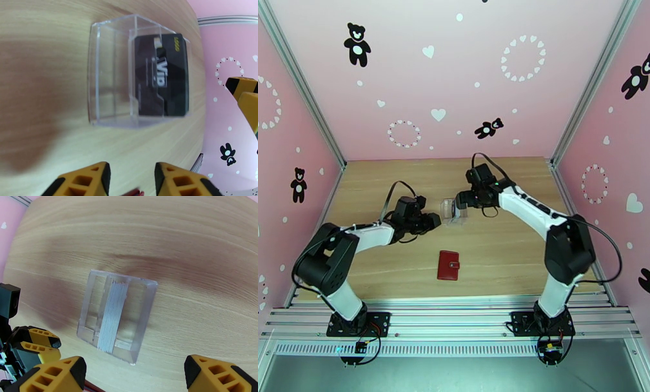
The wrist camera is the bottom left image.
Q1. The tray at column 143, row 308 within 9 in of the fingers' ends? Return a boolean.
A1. true

